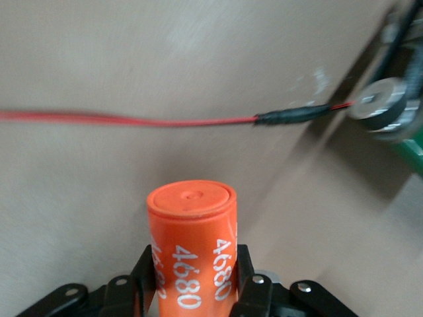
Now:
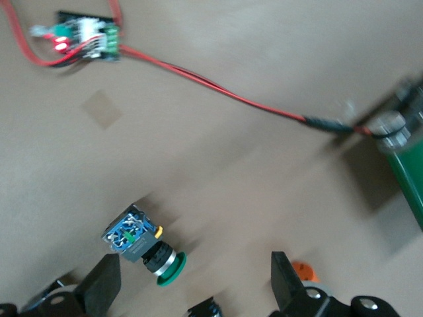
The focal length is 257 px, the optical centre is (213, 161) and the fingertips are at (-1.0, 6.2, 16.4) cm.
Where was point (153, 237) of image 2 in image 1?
out of view
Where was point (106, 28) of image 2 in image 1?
out of view
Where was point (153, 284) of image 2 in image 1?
out of view
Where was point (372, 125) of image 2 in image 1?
[357, 105]
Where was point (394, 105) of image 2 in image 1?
[386, 52]
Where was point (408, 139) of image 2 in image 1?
[417, 110]
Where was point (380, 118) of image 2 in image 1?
[367, 90]
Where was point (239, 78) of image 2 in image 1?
[143, 96]
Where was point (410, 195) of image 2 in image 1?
out of view
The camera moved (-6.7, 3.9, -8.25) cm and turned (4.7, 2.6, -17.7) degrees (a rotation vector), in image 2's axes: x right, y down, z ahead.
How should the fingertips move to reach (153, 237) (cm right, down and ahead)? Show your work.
In image 1: out of view, so can't triangulate
Depth by eye ≈ 23.6 cm
Right of the camera = (x - centre x) · depth / focal length = (153 - 213) · 23.6 / 257 = -5.5 cm
Down from the camera = (y - centre y) · depth / focal length = (237 - 161) · 23.6 / 257 = 7.0 cm
From the fingertips = (right, down, depth) - fingertips = (-5.5, 7.0, 23.6) - (-1.0, 6.2, 16.4) = (-4.5, 0.8, 7.2) cm
Would closing now pinch that exact spot? no
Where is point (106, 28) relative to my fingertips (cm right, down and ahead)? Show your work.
In image 1: out of view, so can't triangulate
Depth by eye ≈ 21.7 cm
Right of the camera ≈ -9.2 cm
Down from the camera ≈ -11.4 cm
From the fingertips = (right, down, depth) - fingertips = (-9.2, -11.4, 21.7) - (-1.0, 6.2, 16.4) = (-8.2, -17.6, 5.3) cm
Would closing now pinch that exact spot? no
